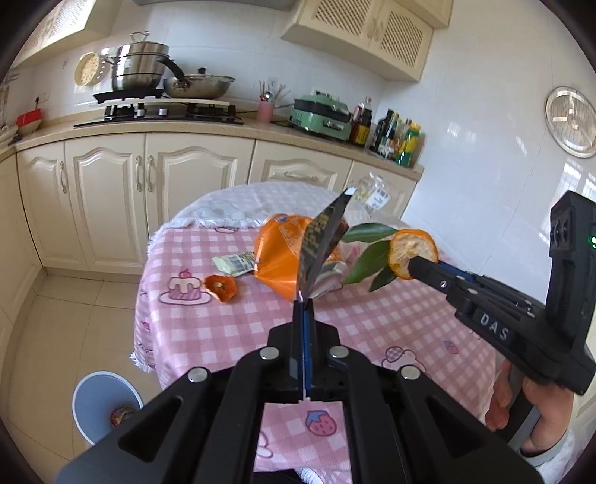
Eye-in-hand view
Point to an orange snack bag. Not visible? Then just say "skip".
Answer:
(279,256)
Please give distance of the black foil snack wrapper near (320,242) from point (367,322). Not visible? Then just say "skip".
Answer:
0.177 meters
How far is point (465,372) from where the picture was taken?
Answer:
0.202 meters
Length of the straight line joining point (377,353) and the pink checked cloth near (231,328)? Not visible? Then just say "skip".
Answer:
0.148 meters
